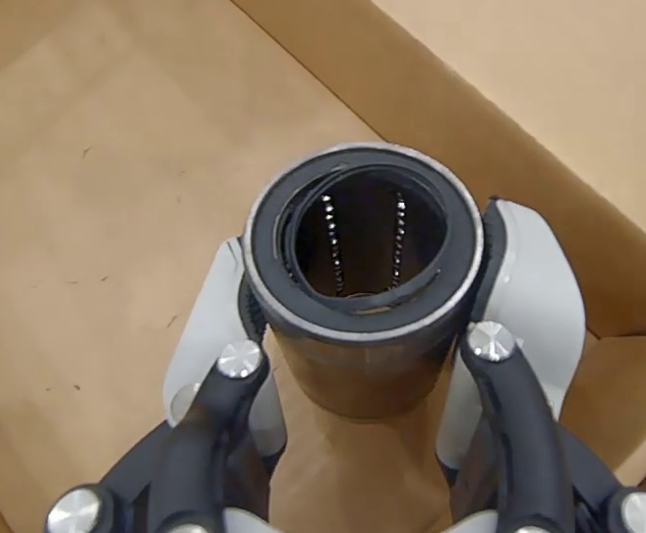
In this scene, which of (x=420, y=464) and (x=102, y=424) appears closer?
(x=420, y=464)

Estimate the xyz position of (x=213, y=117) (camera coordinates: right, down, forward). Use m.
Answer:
(-0.047, -0.063, 0.202)

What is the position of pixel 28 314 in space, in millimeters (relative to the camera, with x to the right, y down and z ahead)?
(-118, 19, 200)

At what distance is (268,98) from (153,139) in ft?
0.169

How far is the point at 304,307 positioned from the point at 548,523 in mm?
56

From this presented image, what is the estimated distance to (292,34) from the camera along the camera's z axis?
0.184 metres

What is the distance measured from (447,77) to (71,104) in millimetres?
175

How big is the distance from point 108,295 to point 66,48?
0.121m

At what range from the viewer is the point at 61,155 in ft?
0.695

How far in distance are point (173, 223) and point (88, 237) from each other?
0.118 feet

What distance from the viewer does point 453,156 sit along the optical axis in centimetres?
14.9

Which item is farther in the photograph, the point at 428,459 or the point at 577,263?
the point at 428,459

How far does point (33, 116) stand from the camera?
0.718ft

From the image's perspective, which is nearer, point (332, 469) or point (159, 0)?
point (332, 469)

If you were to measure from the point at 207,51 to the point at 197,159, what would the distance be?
0.169 ft

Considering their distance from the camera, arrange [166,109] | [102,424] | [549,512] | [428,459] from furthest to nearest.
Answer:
[166,109]
[102,424]
[428,459]
[549,512]

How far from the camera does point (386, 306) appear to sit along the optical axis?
95mm

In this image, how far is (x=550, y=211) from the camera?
0.410ft

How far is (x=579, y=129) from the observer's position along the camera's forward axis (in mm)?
111

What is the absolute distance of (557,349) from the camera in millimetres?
91

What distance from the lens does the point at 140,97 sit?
0.210m

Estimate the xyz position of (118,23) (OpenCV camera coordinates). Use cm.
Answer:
(-9.6, -11.3, 22.0)

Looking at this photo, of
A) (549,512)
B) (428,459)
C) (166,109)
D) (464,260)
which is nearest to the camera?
(549,512)
